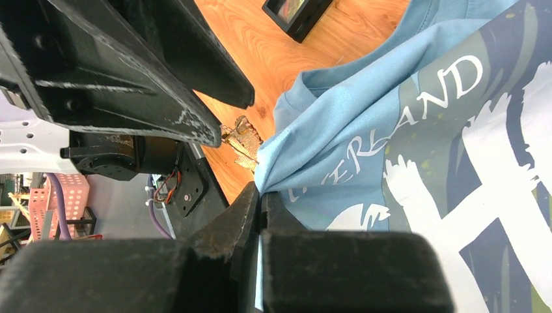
Q1. Side offset from my fingertips to the black-framed square near column 295, row 14 (cm)? No need to be exact. Digits only. Use signs: + is left.
A1. -3

Q2. How far is the garment near column 396, row 153 from the end of the gripper fingers (cm)? No need to be exact. Digits only.
A2. 9

Q3. Moving forward 40 centimeters along where it's aimed, does the hand stay short of the black-framed square near column 295, row 14? True or false?
A3. false

